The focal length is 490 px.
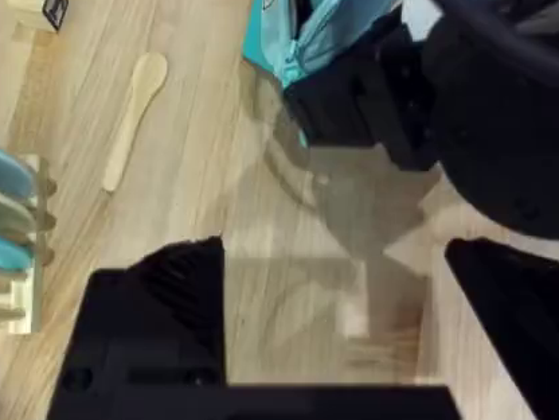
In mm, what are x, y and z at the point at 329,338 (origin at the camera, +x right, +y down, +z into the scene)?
(33, 86, 333)

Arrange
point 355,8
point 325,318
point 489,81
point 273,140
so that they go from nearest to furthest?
1. point 489,81
2. point 355,8
3. point 325,318
4. point 273,140

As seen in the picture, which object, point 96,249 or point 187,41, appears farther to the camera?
point 187,41

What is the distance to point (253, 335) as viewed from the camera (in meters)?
0.33

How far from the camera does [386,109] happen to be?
9.05 inches

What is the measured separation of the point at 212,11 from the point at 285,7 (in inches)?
3.29

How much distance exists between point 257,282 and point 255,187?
6.7 cm

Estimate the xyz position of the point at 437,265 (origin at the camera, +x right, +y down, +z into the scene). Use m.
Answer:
(0.106, 0.038, 0.345)

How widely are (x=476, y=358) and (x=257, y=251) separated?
0.520 feet

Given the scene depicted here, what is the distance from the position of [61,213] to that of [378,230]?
22.8cm

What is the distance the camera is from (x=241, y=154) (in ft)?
1.17

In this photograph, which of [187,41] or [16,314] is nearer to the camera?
[16,314]

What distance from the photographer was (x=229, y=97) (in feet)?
1.19

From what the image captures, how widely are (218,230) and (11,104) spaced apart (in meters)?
0.19

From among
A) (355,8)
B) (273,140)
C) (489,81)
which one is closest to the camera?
(489,81)

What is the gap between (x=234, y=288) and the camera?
337 millimetres

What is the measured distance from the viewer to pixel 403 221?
1.148 feet

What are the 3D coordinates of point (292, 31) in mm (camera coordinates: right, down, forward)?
(8, -115, 319)

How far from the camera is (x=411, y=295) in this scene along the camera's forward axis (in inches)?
13.40

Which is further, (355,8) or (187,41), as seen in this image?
(187,41)

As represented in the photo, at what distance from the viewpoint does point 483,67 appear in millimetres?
147

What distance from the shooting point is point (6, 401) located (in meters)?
0.32
